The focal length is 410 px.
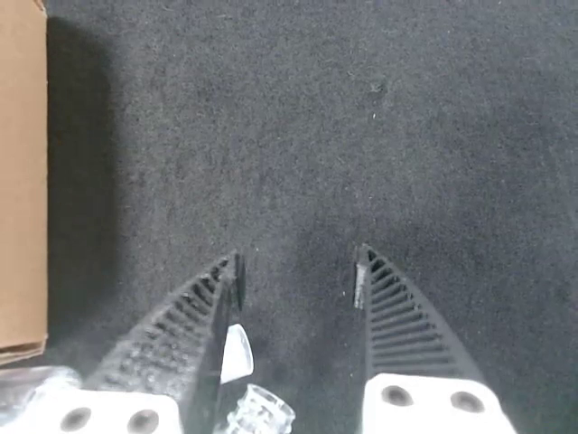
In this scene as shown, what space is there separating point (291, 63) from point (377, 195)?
75 millimetres

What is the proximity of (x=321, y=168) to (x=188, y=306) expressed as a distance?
0.319ft

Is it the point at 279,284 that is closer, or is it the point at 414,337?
the point at 414,337

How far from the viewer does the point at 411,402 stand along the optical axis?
0.258 feet

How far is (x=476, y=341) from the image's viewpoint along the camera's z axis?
0.546ft

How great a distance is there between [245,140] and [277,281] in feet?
0.213

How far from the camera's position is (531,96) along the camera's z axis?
19.1 cm

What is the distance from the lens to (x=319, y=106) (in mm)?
190

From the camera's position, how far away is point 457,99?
0.191 metres

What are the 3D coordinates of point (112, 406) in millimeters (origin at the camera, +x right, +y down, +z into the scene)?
(-31, 35, 75)

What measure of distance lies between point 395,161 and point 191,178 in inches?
3.57

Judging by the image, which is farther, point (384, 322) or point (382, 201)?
point (382, 201)

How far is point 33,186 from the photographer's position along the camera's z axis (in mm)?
159

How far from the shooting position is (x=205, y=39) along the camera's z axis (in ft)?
0.649

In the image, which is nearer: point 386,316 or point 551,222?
point 386,316

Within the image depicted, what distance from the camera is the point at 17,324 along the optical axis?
0.457 feet

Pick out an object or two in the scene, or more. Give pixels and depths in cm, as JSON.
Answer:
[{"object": "cardboard box", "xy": [20, 181], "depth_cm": 15.0}]

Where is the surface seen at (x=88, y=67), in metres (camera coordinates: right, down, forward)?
(-0.092, -0.069, 0.195)
